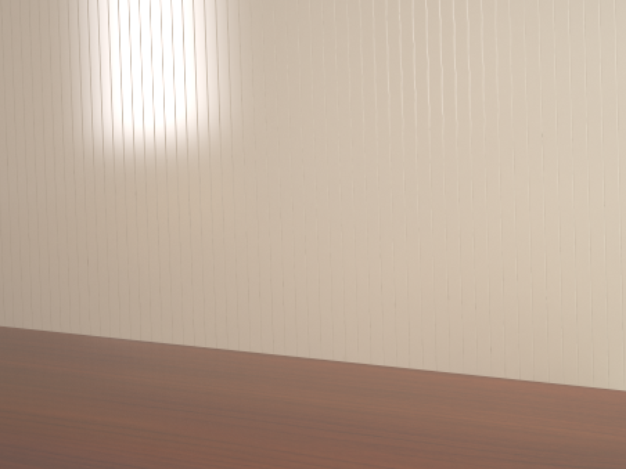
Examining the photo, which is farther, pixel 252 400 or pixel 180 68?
pixel 180 68

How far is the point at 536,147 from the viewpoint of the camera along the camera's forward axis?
157 inches

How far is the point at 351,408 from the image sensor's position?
142cm

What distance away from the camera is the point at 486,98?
4.05 meters

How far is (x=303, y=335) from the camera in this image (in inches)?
179

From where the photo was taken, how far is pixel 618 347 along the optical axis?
13.0 ft

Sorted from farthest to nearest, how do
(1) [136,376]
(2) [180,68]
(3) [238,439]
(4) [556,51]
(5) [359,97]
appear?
1. (2) [180,68]
2. (5) [359,97]
3. (4) [556,51]
4. (1) [136,376]
5. (3) [238,439]

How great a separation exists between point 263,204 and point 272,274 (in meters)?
0.26

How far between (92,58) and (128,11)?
260 mm

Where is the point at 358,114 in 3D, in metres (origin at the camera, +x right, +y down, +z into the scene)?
(0.16, -0.42, 4.31)

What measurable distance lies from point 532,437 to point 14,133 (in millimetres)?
4151

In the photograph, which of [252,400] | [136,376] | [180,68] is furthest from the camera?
[180,68]

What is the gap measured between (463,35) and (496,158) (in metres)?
0.43

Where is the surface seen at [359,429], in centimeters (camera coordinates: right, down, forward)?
(5, 21, 135)

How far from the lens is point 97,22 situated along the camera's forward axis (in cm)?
483

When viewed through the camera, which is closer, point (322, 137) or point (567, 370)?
point (567, 370)

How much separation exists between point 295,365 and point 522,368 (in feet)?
8.65

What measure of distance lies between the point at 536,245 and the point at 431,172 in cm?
44

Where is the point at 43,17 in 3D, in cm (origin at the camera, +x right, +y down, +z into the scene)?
(-109, -88, 496)

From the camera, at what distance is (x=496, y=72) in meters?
4.02

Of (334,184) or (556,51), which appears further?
(334,184)

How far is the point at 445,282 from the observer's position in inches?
167

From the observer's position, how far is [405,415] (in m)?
1.39
